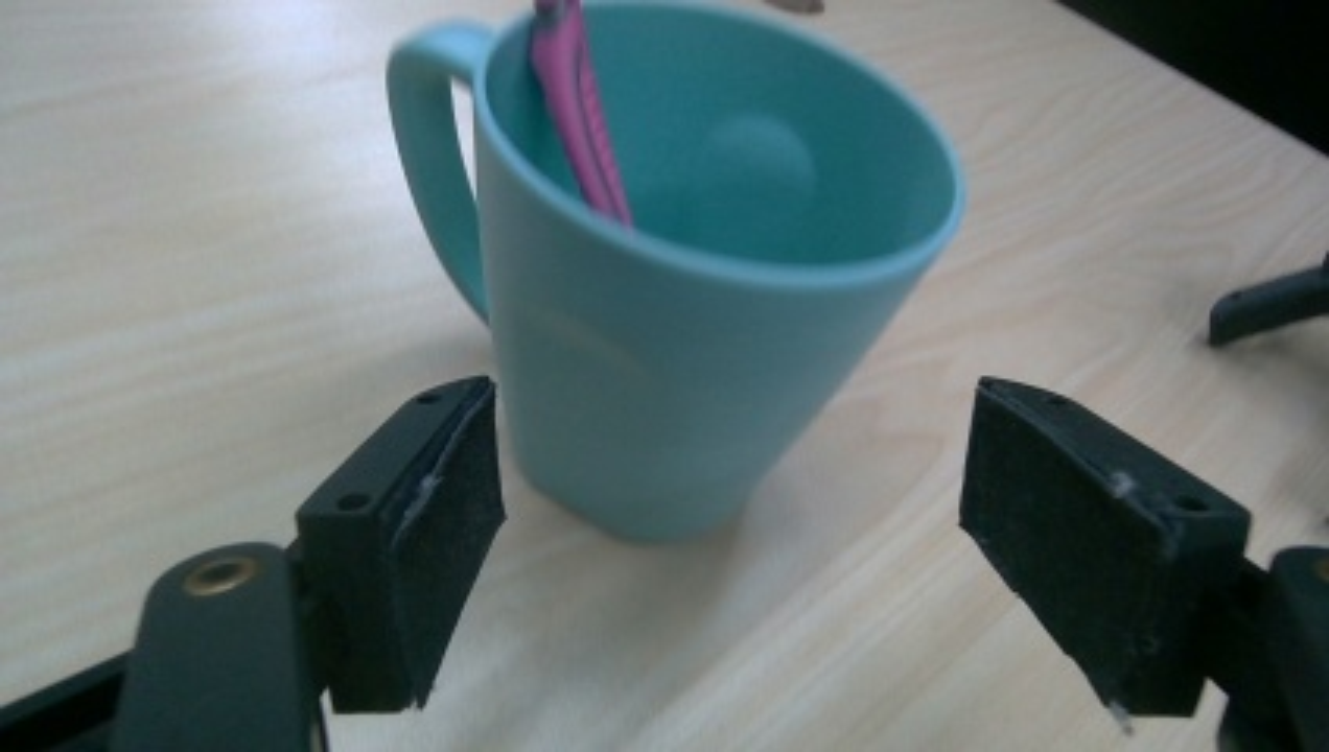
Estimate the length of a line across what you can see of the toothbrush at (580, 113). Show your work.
True span: about 1.0 cm
Edge pixels: (551, 120), (600, 109)
Span in the image = sqrt((600 - 551)^2 + (120 - 109)^2) = 50 px
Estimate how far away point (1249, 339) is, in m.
0.29
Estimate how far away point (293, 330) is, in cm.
19.5
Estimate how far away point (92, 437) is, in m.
0.16
